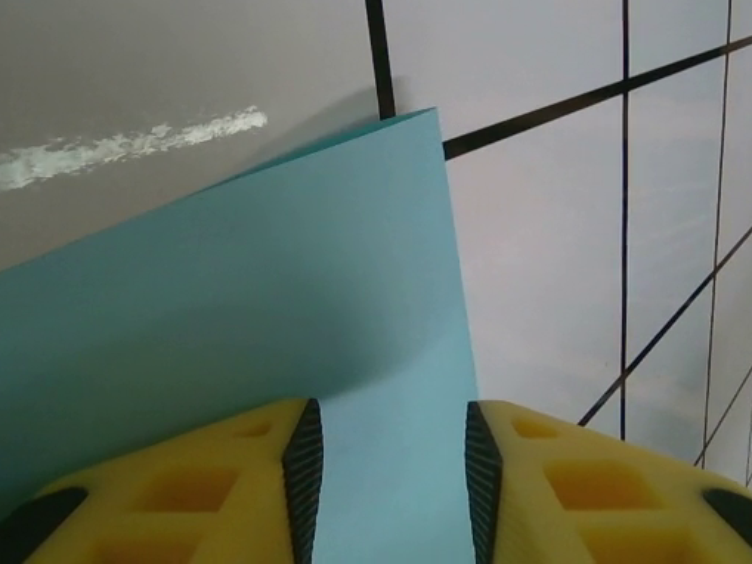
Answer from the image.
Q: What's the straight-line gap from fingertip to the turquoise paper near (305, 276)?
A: The turquoise paper is located 2.8 cm from the end effector's fingertips.
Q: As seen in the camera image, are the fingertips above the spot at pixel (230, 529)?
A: Yes.
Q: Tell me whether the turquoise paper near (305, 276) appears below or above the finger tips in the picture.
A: The turquoise paper near (305, 276) appears above the finger tips in the picture.
